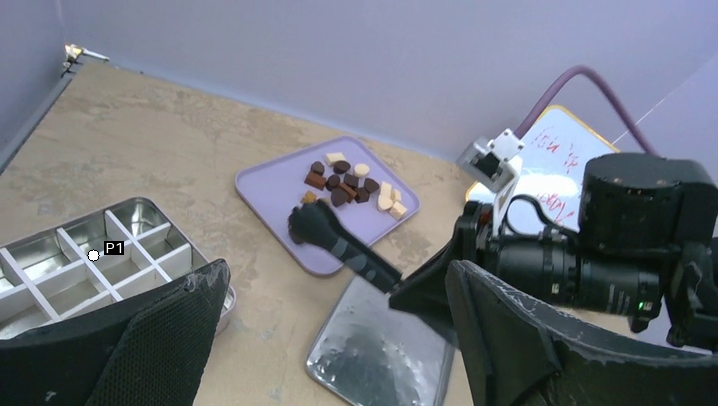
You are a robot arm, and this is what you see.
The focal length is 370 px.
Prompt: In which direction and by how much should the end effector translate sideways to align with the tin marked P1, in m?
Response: left: 0.268 m

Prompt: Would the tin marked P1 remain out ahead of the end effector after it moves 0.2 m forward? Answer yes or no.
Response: no

